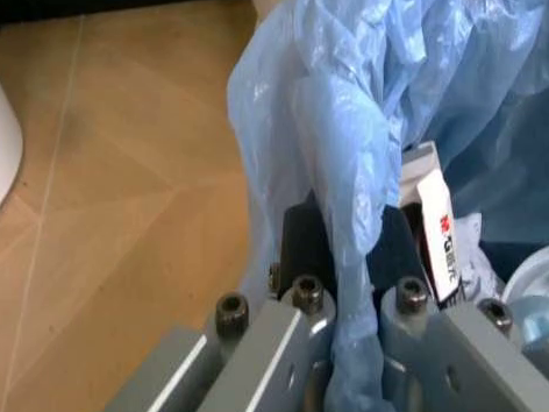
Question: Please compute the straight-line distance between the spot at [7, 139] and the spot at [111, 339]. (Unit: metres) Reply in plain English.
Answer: About 0.31m apart.

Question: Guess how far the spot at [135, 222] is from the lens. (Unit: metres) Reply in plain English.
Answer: That's 0.57m.

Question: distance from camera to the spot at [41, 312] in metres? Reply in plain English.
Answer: Maybe 0.51m.

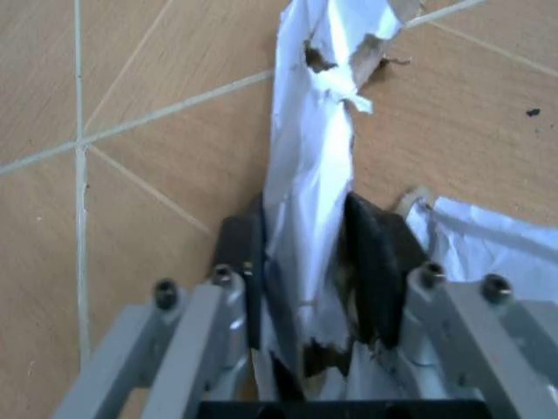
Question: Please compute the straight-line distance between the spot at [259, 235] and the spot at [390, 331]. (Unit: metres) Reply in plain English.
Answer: About 0.05m apart.

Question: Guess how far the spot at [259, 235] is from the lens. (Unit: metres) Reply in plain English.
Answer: That's 0.11m.

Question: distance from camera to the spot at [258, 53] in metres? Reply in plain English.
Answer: Maybe 0.17m.

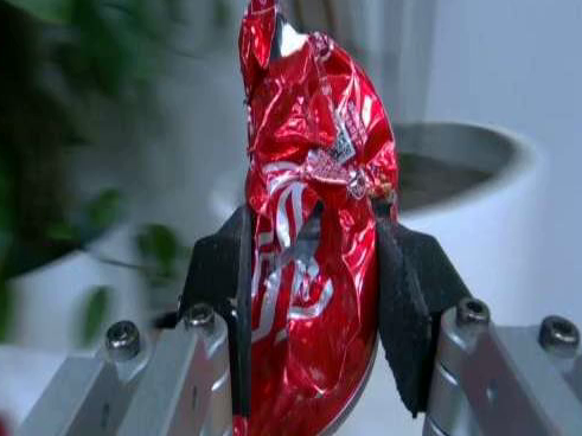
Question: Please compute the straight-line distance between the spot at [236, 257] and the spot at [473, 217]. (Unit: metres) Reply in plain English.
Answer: About 0.31m apart.

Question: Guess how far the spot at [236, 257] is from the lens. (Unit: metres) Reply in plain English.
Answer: That's 0.11m.

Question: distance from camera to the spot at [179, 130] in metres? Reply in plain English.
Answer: Maybe 1.11m.

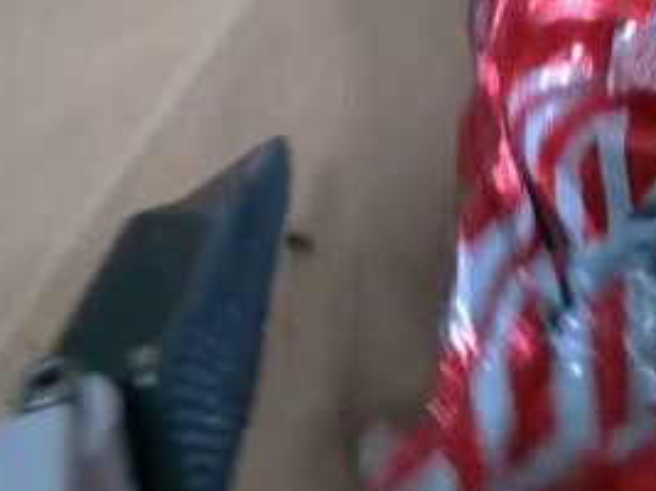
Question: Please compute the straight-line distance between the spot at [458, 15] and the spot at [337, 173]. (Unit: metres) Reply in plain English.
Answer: About 0.04m apart.

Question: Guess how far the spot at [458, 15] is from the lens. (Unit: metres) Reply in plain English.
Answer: That's 0.17m.

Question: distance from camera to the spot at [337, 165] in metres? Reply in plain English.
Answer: Maybe 0.17m.

